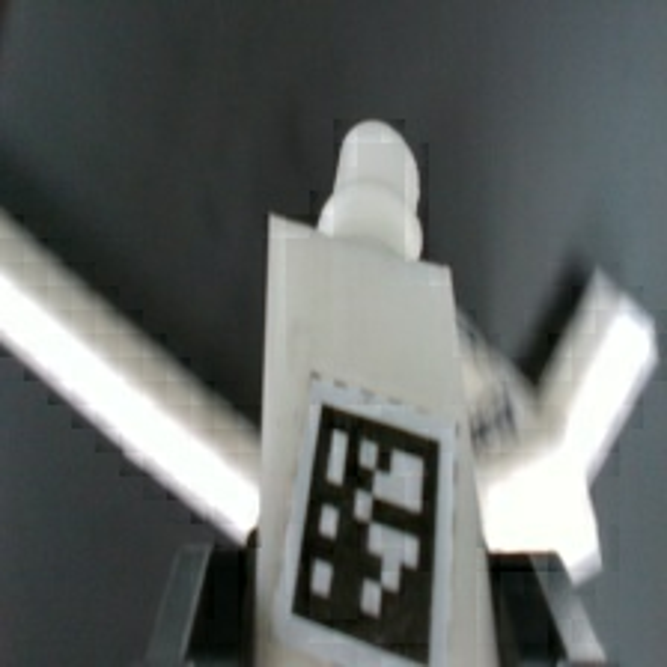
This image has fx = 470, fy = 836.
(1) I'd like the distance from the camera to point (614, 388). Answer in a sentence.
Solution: Its depth is about 0.240m.
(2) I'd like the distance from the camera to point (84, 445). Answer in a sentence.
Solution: Its depth is about 0.295m.
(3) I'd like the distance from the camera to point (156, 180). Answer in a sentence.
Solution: Its depth is about 0.259m.
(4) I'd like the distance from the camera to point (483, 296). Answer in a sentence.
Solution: Its depth is about 0.262m.
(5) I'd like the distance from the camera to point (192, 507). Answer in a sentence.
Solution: Its depth is about 0.299m.
